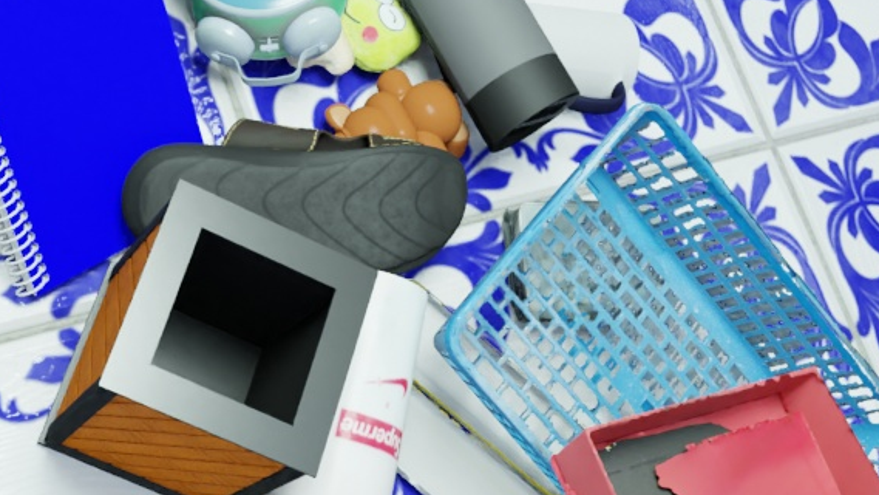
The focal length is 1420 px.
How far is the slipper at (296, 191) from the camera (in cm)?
104.2
